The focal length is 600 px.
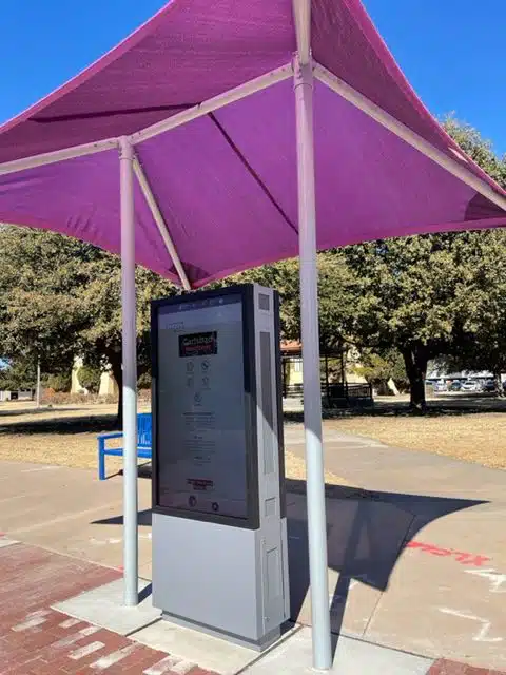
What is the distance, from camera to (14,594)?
473cm

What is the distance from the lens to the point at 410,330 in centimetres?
2072

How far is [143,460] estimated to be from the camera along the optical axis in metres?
10.8

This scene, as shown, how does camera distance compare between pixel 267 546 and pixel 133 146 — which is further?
pixel 133 146

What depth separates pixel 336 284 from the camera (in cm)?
2028

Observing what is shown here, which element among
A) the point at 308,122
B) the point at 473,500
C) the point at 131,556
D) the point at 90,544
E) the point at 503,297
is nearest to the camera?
the point at 308,122

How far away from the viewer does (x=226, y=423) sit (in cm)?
373

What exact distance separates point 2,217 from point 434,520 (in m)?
5.51

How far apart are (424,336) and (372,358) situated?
28.9 metres

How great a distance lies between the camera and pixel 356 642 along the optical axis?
12.2 ft

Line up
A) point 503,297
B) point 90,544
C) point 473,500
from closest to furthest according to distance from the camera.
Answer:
point 90,544, point 473,500, point 503,297

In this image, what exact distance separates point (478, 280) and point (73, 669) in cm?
1870

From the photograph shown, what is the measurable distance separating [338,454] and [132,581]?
839cm

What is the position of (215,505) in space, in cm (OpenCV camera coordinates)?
(-23, 106, 376)

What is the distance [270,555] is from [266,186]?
3.26 meters

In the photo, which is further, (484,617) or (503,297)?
(503,297)

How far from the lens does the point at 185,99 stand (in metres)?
4.09

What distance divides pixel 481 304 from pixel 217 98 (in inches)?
667

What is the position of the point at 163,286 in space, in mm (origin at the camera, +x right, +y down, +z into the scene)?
(-2329, -1337, 15680)

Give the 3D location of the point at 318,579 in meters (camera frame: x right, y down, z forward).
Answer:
(0.38, 1.38, 3.42)

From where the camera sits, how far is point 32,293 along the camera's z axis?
1661 cm

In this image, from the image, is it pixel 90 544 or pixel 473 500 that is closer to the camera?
pixel 90 544

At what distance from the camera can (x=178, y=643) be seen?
12.2ft
